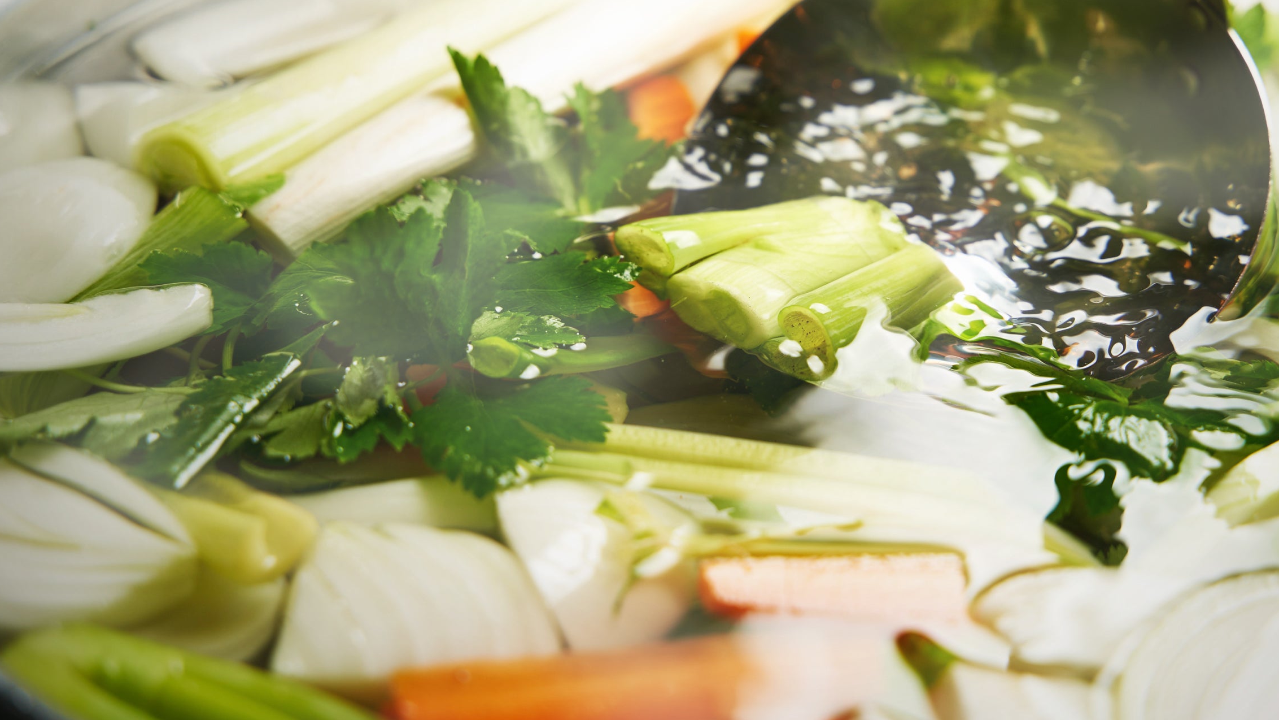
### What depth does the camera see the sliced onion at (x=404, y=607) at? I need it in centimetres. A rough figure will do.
22 centimetres

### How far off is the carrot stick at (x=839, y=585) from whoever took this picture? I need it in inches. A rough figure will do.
9 inches

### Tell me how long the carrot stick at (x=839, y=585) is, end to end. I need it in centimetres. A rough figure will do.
4 centimetres

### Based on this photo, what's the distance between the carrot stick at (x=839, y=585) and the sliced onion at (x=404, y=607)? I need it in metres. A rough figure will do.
0.07 metres

